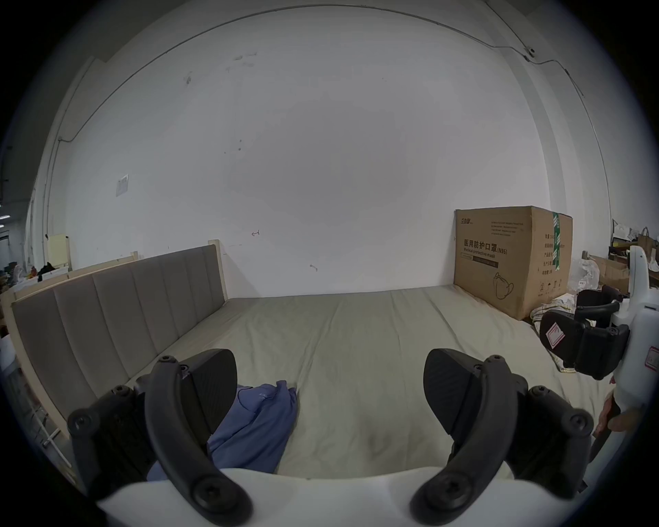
Q: The surface at (363, 278) nearer to the lens than the surface at (281, 364)? True or false?
A: false
Q: From this vantage point, how far off is the surface at (318, 235) (cm)? Leave out the unit.
A: 108.9
Q: what is distance of the surface at (342, 228) to the camera
Use cm. Leave out the unit.
A: 108.3
Q: Between the surface at (382, 414) and the surface at (379, 198), which is at greater depth?
A: surface at (379, 198)
Q: Depth to the surface at (342, 185), please. Use cm. Leave out the unit.
A: 103.8
